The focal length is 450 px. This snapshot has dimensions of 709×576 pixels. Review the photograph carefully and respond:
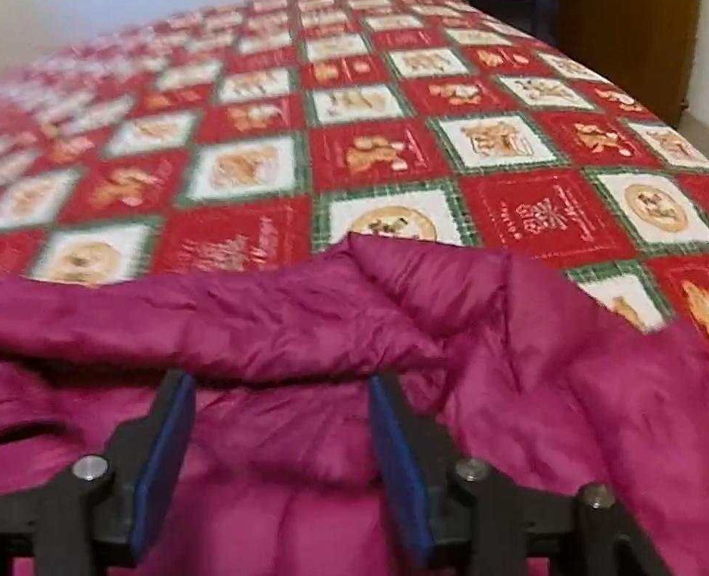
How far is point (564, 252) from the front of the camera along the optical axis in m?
0.241

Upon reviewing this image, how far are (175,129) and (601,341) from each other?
1.285 feet

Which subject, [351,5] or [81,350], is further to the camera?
[351,5]

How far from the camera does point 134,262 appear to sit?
25.5 centimetres

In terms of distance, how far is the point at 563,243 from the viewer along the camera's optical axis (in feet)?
0.808

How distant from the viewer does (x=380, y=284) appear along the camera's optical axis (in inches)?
8.16

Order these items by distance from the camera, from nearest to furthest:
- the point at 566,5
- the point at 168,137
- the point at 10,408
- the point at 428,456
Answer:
1. the point at 428,456
2. the point at 10,408
3. the point at 168,137
4. the point at 566,5

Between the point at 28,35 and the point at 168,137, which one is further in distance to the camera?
the point at 28,35

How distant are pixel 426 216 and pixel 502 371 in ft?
0.417

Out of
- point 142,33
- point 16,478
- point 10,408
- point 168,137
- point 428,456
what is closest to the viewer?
point 428,456

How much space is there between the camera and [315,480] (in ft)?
0.443

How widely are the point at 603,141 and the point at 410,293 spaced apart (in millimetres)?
261

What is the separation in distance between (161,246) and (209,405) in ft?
0.445

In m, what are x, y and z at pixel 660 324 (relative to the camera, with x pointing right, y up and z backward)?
(0.165, -0.021, -0.199)

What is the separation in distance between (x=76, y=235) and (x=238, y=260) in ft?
0.437

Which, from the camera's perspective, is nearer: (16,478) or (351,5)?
(16,478)

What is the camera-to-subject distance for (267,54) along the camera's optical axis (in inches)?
21.42

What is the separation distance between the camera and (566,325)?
0.588 ft

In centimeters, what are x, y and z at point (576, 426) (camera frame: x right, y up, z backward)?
(7.9, -4.8, -14.0)

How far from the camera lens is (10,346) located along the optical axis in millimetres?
163

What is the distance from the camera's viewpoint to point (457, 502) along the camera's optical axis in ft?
0.248

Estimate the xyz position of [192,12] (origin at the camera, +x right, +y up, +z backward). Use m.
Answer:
(-0.390, 0.714, -0.948)

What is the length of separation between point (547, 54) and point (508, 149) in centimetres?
30.0
